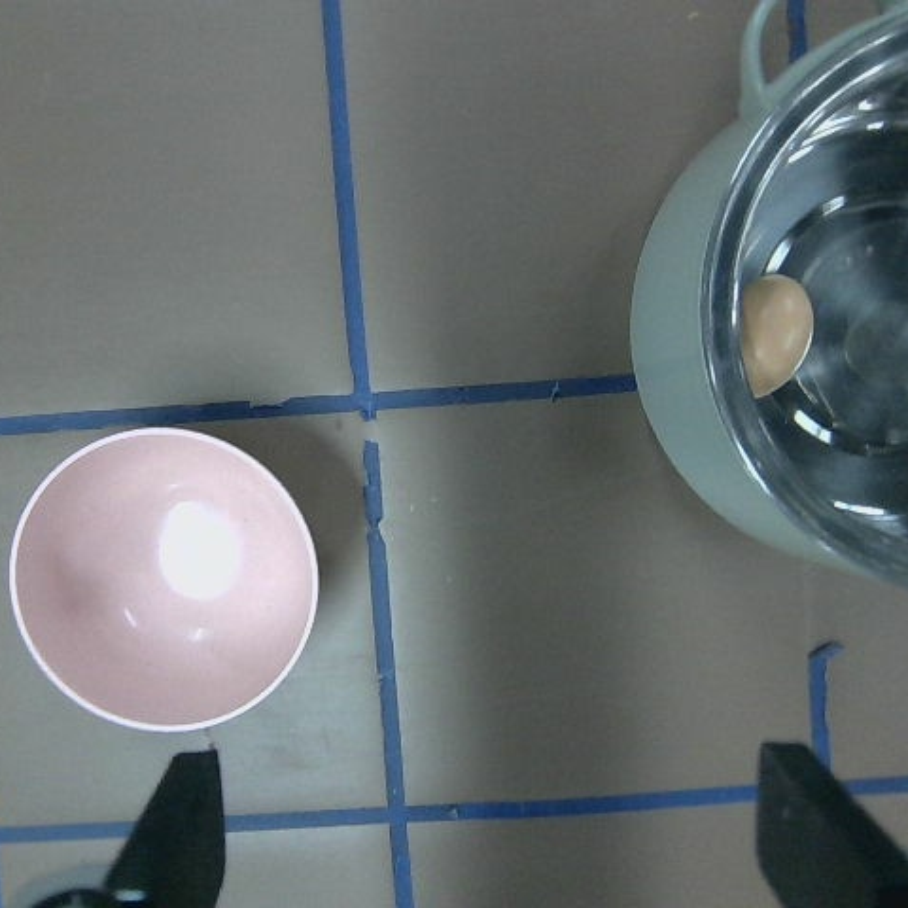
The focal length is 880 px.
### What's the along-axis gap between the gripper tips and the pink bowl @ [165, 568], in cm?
33.0 cm.

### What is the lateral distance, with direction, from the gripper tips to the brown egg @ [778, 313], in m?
Right 0.163 m.

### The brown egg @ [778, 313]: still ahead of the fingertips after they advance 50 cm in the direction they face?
No.

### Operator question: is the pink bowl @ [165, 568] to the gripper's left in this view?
Yes.

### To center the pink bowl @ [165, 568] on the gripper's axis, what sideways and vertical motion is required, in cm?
Left 15.3 cm, down 4.0 cm.

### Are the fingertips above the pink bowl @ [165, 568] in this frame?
No.

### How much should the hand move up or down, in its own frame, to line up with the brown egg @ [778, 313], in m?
Up 0.099 m.

